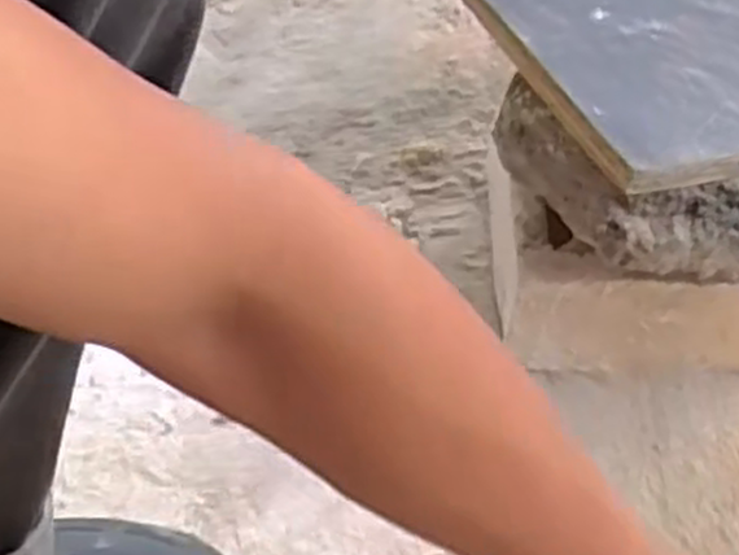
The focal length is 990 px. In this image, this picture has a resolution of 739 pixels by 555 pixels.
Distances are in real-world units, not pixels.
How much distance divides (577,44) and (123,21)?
35.3 centimetres

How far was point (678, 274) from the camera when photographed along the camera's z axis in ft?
1.84

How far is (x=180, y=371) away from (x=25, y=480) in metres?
0.17

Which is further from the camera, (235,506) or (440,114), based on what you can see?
(440,114)

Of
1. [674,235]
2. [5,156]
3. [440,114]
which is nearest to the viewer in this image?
[5,156]

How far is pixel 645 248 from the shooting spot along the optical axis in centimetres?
54.4

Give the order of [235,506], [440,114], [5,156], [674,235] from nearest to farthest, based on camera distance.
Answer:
1. [5,156]
2. [674,235]
3. [235,506]
4. [440,114]

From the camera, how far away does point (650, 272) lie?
0.56 metres

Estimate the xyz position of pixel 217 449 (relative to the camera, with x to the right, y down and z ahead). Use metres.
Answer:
(-0.091, 0.103, 0.615)

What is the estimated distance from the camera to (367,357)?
0.855 ft

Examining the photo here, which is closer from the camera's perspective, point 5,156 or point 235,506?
point 5,156

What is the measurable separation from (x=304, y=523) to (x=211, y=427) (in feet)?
0.27

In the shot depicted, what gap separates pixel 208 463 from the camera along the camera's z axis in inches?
24.03

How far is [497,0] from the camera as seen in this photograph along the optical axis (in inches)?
23.96

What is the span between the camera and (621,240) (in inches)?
21.35

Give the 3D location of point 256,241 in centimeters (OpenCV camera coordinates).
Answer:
(-2.8, -0.9, 24.5)

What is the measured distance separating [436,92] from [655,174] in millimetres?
325

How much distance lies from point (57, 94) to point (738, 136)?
41.5cm

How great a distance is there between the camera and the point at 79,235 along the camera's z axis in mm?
225

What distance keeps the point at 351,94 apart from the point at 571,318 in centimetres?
29.0

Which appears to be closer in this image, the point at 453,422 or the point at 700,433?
the point at 453,422

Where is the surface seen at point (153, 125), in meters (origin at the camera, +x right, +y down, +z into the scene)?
(-0.051, -0.036, 0.236)

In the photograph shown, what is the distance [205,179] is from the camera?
9.38 inches
